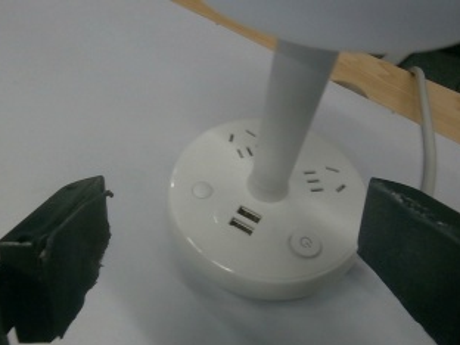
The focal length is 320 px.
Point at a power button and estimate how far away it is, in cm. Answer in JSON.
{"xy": [305, 245], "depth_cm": 16.6}
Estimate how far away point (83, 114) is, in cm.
26.5
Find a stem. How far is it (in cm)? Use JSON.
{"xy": [288, 111], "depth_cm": 13.3}
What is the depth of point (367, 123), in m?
0.263
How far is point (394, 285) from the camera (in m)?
0.082
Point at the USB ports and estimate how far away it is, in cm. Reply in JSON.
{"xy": [244, 220], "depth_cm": 17.5}
